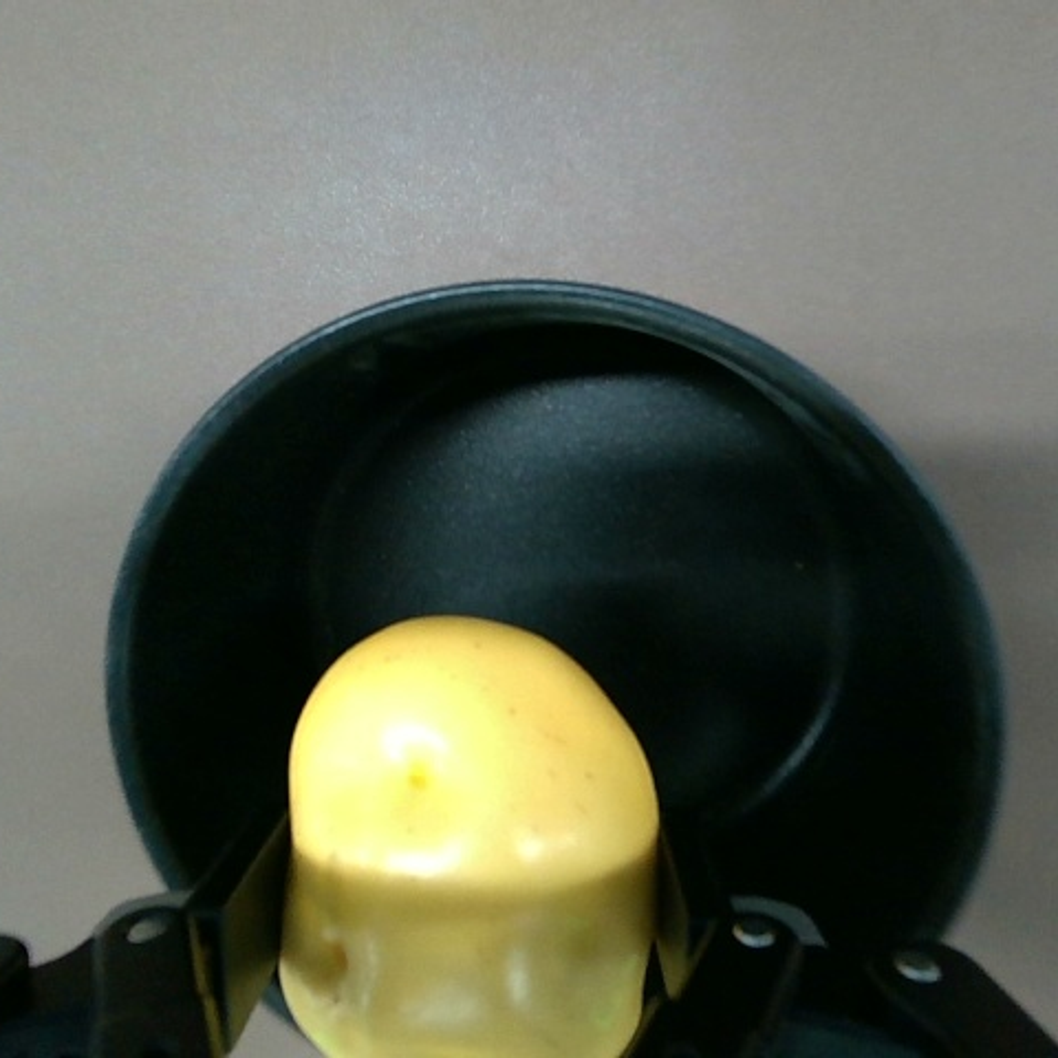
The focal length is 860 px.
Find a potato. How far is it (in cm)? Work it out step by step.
Pixel: (463, 838)
Opposite edges: (292, 835), (658, 842)
Apparent span = √((658 - 292)² + (842 - 835)²) = 366 px
Actual span ≈ 6.0 cm
Depth = focal length × actual span / apparent span = 860 × 6.0 / 366 = 14.1 cm
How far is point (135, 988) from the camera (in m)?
0.100
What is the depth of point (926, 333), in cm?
21.1
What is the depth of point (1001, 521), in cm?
21.8
